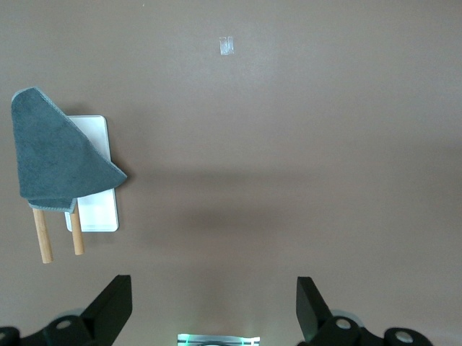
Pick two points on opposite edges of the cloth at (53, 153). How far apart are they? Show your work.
Physical size ≈ 12.3 cm
Edges: (20, 187), (78, 129)
Size in the image = sqrt((78 - 20)^2 + (187 - 129)^2) = 82 px
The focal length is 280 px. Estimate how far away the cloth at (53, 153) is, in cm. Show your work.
Distance from the camera = focal length * physical size / size in the image = 280 * 12.3 / 82 = 42.0 cm
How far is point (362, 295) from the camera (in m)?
0.629
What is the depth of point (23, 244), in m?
0.602
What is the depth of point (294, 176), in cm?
56.4
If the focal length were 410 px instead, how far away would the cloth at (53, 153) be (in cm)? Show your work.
Distance from the camera = focal length * physical size / size in the image = 410 * 12.3 / 82 = 61.5 cm
